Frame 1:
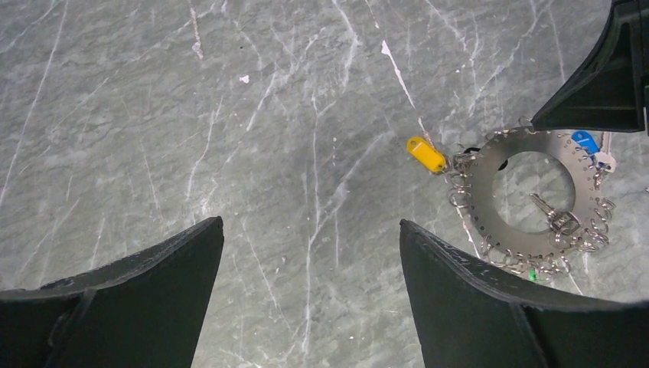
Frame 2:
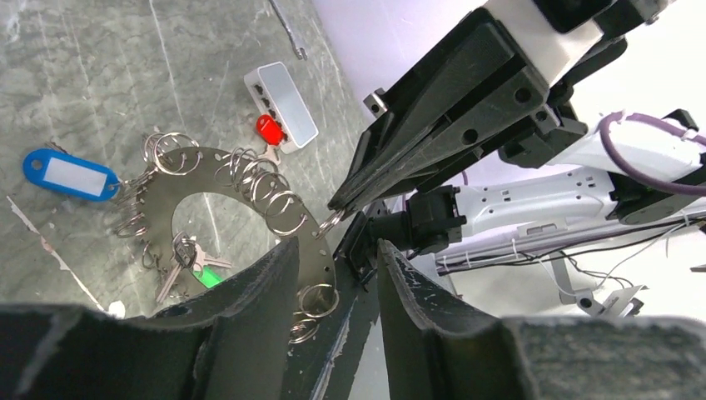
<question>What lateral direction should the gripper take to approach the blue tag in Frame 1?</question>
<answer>Right.</answer>
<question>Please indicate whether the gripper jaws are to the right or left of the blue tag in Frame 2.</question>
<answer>Right.</answer>
